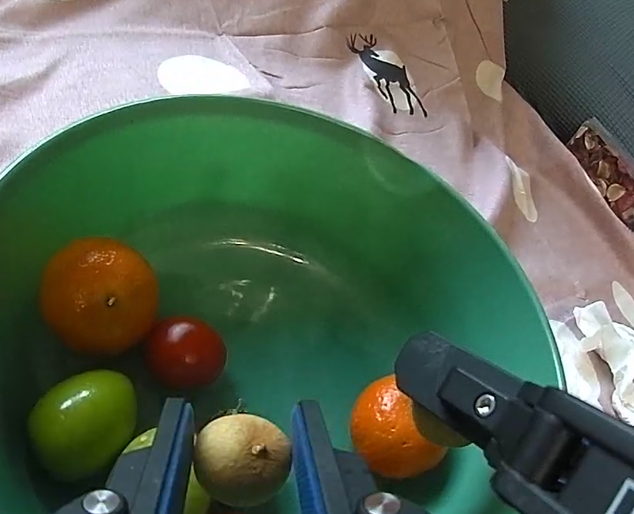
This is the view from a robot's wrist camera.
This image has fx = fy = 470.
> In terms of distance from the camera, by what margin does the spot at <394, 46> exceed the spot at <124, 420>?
about 30.8 centimetres
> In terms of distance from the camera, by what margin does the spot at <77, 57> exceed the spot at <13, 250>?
about 15.9 centimetres
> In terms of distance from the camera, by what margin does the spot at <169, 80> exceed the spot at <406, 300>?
about 8.1 centimetres
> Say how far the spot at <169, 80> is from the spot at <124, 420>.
about 24.6 centimetres
